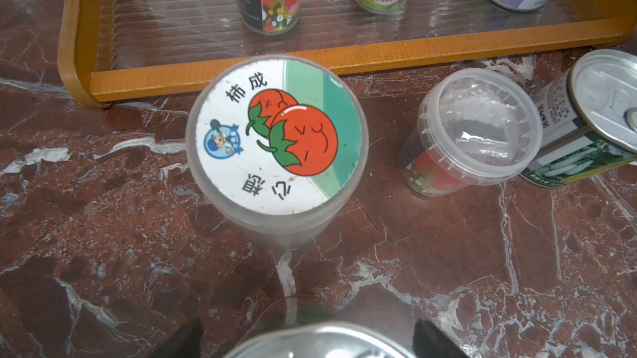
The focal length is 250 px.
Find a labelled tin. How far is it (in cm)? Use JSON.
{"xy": [597, 106], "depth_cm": 16.2}
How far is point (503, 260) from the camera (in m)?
0.189
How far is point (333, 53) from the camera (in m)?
0.206
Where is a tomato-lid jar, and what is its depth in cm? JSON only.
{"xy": [276, 138], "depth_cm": 11.1}
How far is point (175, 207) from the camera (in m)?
0.185
